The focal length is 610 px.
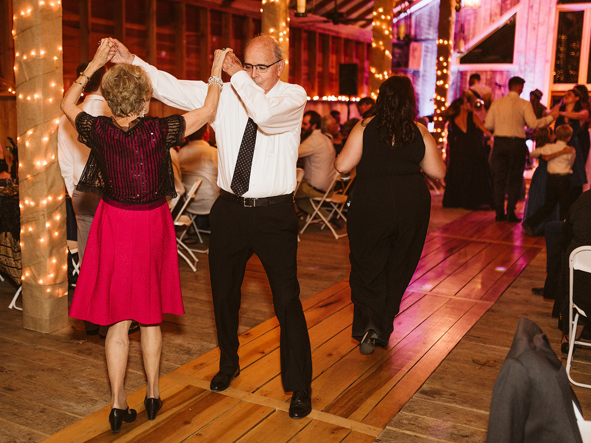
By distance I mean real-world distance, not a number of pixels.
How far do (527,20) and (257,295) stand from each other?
12627 millimetres

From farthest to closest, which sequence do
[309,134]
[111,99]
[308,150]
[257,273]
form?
[309,134] → [308,150] → [257,273] → [111,99]

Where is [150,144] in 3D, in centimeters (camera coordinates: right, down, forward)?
(-57, -30, 237)

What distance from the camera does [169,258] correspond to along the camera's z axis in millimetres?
2597

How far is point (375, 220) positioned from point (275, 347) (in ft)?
3.12

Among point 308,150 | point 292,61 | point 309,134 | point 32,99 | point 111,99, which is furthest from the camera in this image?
point 292,61

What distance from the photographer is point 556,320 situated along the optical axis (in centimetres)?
425

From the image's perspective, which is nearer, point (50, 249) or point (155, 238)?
point (155, 238)

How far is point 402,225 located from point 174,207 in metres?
2.78

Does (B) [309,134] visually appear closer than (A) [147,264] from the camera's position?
No

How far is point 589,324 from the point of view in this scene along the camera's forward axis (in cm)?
379

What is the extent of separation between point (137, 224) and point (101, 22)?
7708 millimetres

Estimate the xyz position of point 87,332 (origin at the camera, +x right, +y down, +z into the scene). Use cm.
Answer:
(-128, 68, 371)

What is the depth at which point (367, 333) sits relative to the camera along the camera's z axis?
3.51 m

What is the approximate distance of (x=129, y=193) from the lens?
2413 millimetres

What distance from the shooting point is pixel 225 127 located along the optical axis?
265cm

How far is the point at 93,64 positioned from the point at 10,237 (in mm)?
2404

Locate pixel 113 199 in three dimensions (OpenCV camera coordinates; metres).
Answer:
(-0.74, -0.09, 2.44)

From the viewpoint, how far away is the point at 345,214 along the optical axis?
802 cm

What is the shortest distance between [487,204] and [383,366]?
616cm

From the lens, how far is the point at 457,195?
8876 millimetres

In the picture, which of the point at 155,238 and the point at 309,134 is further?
the point at 309,134

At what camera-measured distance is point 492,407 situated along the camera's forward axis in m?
1.42
